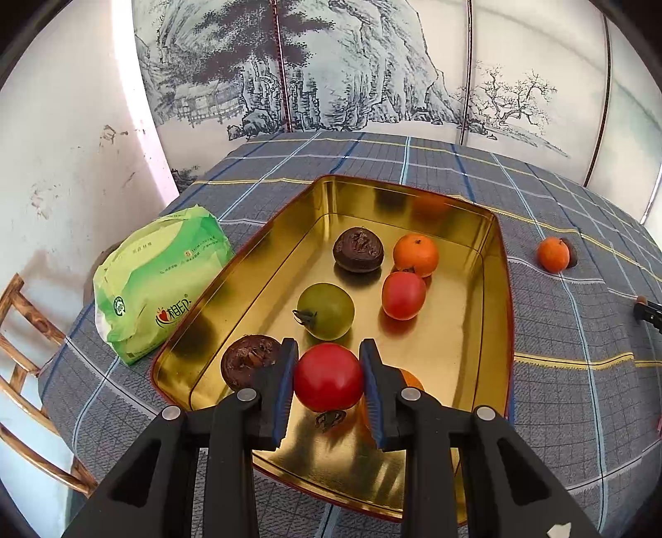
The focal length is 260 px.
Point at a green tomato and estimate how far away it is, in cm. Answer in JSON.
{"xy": [326, 311], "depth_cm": 15.3}
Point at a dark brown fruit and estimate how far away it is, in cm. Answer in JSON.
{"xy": [358, 249], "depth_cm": 20.0}
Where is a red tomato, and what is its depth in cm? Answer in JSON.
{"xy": [328, 377], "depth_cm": 9.2}
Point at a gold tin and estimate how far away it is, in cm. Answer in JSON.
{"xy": [492, 265], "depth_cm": 18.3}
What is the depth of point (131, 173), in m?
0.645
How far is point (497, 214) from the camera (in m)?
0.274
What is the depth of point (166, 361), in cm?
11.9
